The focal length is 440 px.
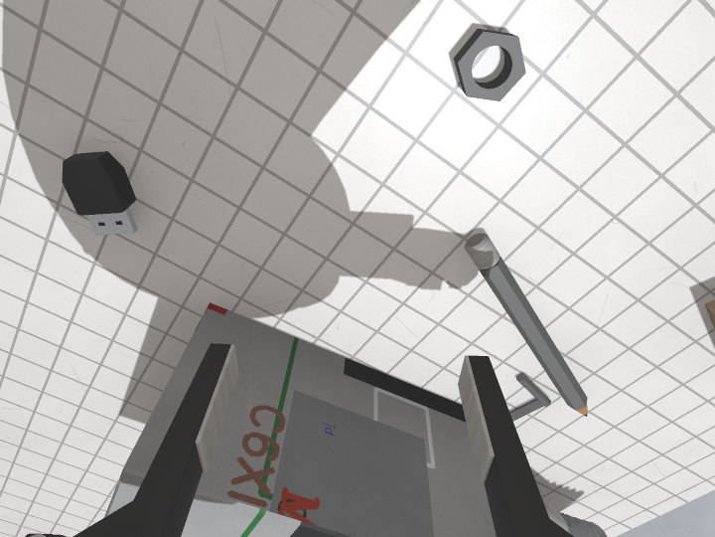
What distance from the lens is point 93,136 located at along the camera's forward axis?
14.1 centimetres

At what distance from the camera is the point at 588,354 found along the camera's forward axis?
0.183 meters

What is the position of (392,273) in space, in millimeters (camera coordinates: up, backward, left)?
(-2, -165, -13)

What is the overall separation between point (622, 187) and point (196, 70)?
5.39 inches

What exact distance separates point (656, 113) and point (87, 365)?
0.777 feet

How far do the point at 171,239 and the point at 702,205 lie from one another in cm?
18.2

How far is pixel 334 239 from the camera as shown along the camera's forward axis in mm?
158

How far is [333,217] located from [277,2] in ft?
0.213

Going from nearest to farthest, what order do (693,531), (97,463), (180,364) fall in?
1. (180,364)
2. (97,463)
3. (693,531)

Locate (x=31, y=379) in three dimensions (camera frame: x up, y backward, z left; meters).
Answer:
(-0.051, -0.204, 0.151)

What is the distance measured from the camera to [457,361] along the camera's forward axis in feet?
0.616

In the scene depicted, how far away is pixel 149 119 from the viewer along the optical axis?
0.137 metres

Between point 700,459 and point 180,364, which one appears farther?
point 700,459

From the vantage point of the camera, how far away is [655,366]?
0.606ft

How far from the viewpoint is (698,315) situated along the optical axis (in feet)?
0.556

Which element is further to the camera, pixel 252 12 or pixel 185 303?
pixel 185 303

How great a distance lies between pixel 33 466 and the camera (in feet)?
0.799
